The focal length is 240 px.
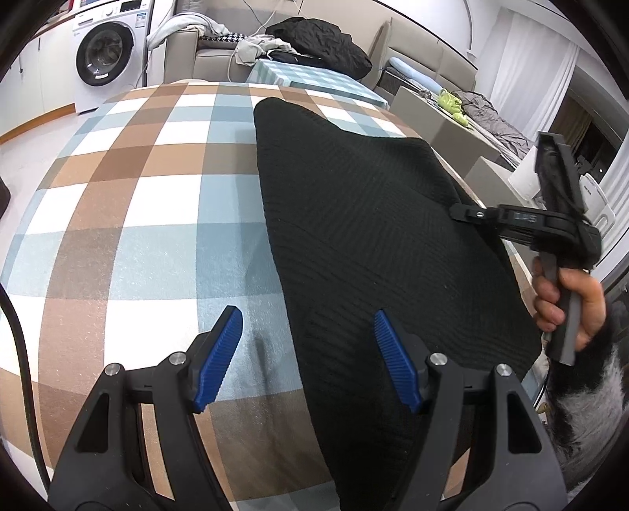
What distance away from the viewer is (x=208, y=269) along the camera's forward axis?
6.23 inches

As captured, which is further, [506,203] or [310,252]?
[506,203]

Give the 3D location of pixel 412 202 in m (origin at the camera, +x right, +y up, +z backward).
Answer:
(0.109, 0.047, -0.236)

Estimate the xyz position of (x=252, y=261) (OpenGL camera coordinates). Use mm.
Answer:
(-40, -10, -173)

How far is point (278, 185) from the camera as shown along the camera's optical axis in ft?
0.610

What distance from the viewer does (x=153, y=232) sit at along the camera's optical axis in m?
0.160

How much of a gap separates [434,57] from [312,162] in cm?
379.4

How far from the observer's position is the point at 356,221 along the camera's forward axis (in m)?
0.186

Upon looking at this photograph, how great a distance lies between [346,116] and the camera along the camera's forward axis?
43.1cm

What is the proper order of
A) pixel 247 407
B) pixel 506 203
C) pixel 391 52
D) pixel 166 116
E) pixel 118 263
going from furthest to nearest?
pixel 391 52 → pixel 506 203 → pixel 166 116 → pixel 118 263 → pixel 247 407

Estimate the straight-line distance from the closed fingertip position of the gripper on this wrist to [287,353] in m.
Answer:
0.034

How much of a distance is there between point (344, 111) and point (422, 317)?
17.71 inches

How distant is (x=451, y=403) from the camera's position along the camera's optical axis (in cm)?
5.2

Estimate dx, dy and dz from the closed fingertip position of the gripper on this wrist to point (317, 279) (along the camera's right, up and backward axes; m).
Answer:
(0.006, 0.016, -0.015)

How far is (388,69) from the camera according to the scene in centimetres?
219.6

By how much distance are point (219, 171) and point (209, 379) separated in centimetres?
20.1

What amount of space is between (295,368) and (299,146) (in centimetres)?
19.1

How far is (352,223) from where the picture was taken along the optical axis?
0.183 meters

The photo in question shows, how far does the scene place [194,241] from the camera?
16.8 centimetres

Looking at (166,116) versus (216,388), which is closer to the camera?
(216,388)

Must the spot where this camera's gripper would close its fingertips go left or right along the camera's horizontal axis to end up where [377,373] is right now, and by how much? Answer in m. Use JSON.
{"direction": "right", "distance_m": 0.038}

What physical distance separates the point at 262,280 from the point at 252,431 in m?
0.100

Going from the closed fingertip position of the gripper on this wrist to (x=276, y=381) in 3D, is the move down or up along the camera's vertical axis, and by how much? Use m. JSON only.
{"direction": "down", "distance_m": 0.043}

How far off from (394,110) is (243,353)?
1218mm

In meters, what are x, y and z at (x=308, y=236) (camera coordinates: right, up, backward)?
(0.000, 0.007, -0.162)

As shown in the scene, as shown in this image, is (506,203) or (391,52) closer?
(506,203)

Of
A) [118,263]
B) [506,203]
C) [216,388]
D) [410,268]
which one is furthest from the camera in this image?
[506,203]
